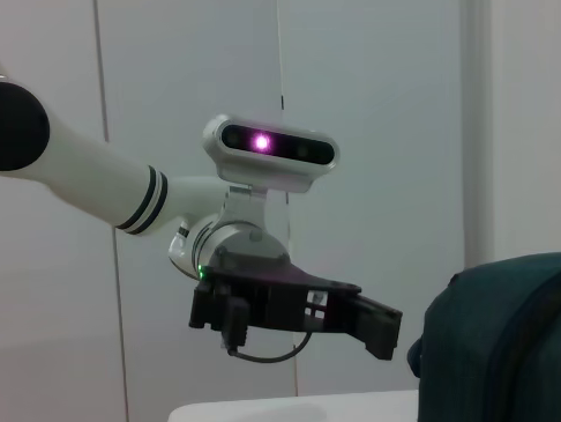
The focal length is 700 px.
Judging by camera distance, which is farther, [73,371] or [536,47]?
[73,371]

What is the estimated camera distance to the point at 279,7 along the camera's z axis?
149.5 centimetres

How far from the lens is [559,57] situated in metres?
1.078

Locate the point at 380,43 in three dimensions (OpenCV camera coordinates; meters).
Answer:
(0.211, -0.353, 1.474)

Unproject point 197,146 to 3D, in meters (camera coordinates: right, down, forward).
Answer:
(-0.182, -0.142, 1.543)

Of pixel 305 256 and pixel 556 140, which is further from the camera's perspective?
pixel 305 256

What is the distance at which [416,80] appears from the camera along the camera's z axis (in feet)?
4.832

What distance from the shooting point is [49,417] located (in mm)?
1615

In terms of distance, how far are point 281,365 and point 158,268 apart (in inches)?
13.81

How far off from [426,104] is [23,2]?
88.8cm

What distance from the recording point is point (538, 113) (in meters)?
1.173

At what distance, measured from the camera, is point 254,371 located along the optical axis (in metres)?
1.583

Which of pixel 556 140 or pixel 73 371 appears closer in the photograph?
pixel 556 140

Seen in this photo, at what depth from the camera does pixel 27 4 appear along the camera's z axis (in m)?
1.529

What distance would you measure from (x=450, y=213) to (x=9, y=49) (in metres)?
1.013

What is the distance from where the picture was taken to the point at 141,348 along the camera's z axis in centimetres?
159.5

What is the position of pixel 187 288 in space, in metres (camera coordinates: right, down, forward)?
(-0.208, 0.174, 1.572)

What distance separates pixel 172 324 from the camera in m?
1.584

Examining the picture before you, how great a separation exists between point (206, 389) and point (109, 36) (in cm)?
81.0

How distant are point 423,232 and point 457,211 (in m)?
0.087

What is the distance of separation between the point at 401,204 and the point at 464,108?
0.243 meters
